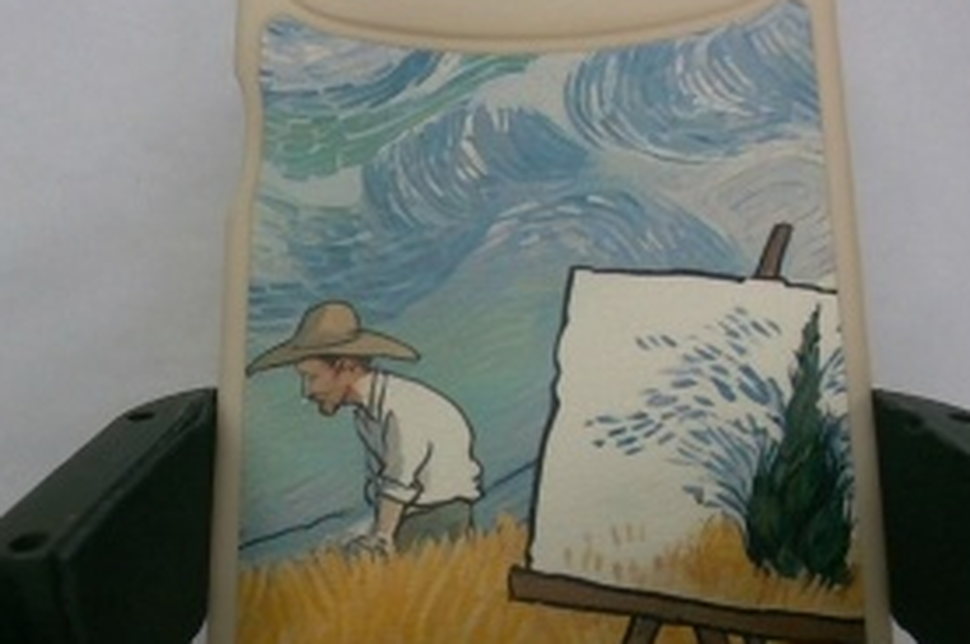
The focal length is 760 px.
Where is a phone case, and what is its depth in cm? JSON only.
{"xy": [551, 600], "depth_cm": 7.7}
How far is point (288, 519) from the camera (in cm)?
7.9
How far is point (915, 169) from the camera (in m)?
0.134
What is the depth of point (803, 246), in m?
0.084
